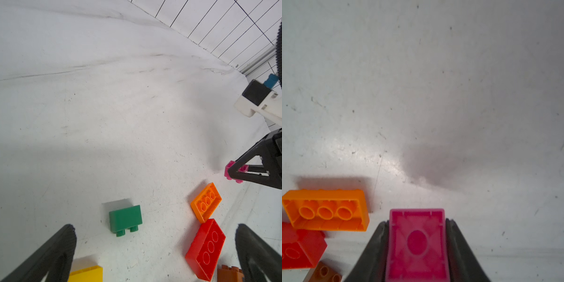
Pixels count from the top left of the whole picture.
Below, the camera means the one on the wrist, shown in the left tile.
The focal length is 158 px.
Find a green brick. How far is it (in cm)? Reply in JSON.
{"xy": [124, 218], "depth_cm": 16.7}
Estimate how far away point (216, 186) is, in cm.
30.0
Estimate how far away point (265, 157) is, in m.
0.22
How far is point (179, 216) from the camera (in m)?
0.23
